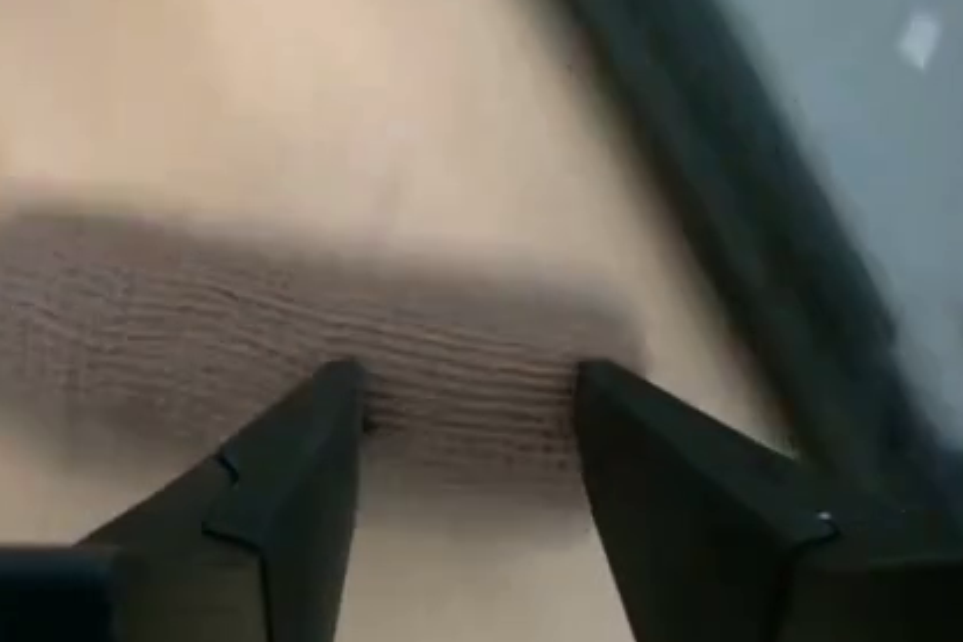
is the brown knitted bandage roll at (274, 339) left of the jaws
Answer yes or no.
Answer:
Yes.
